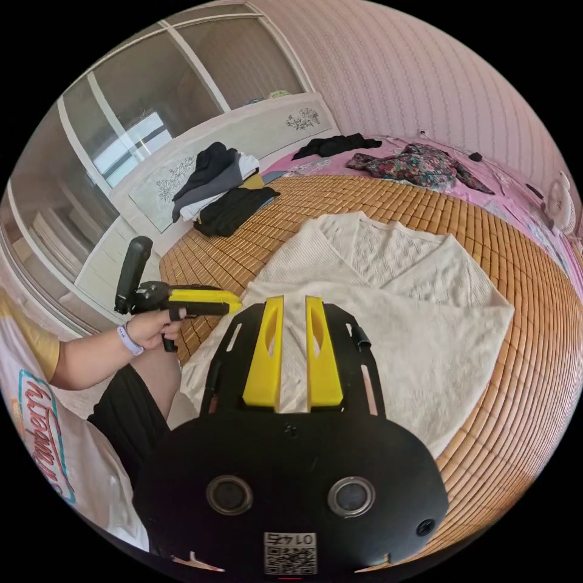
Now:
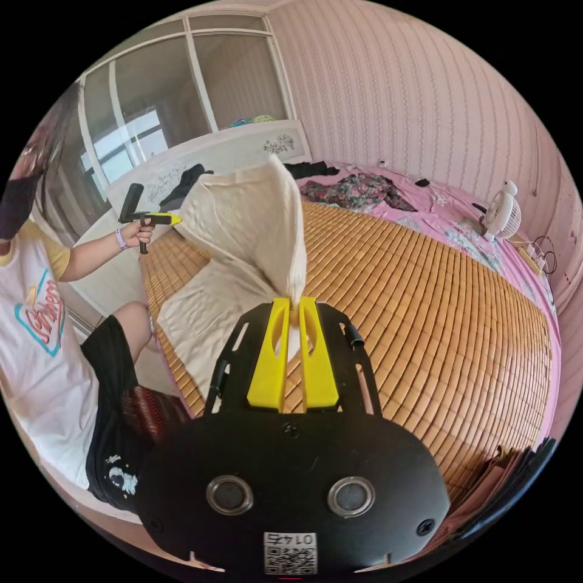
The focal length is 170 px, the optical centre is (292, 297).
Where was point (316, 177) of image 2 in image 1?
[359, 149]
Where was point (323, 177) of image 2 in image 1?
[367, 149]
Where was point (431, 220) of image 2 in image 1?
[511, 207]
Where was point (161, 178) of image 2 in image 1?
[172, 171]
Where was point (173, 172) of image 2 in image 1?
[186, 161]
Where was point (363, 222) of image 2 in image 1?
[455, 207]
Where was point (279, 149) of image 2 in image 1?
[304, 124]
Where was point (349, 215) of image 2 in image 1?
[432, 196]
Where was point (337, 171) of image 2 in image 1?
[379, 143]
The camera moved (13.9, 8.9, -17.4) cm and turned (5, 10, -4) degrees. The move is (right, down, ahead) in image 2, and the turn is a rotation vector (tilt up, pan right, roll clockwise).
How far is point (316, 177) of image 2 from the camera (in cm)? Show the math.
Same point in image 1: (359, 149)
Lens distortion: too large to triangulate
Estimated depth: about 108.6 cm
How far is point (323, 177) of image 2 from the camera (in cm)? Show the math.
Same point in image 1: (367, 149)
Lens distortion: too large to triangulate
Estimated depth: about 106.6 cm
